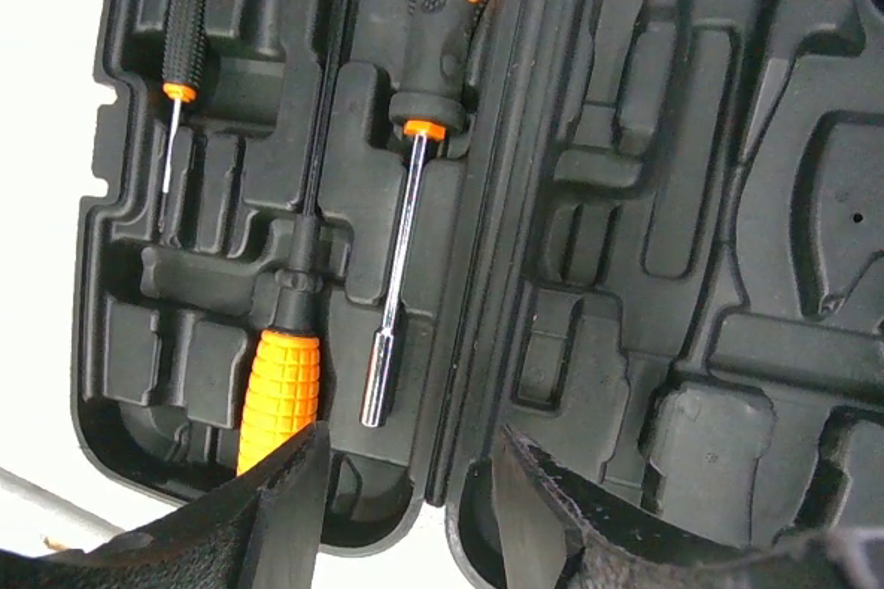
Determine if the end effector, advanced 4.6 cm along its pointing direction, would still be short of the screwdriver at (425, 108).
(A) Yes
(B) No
A
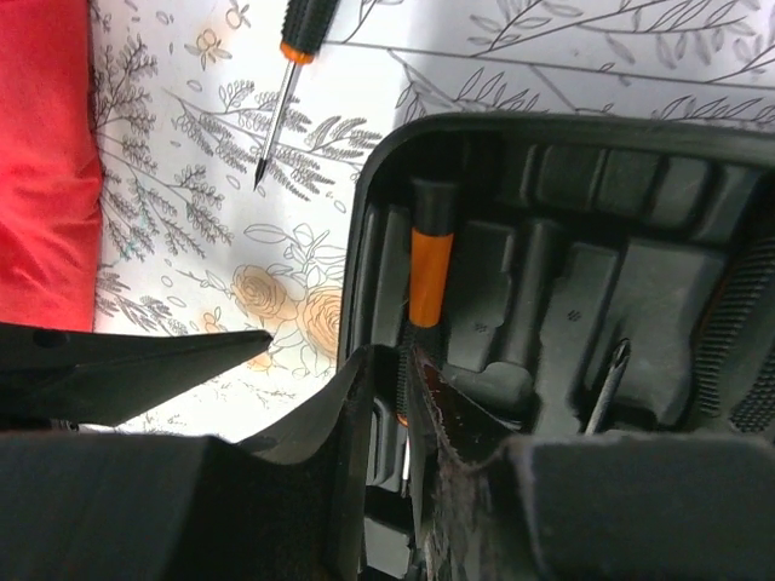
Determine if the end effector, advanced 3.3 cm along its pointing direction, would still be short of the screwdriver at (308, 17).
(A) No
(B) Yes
B
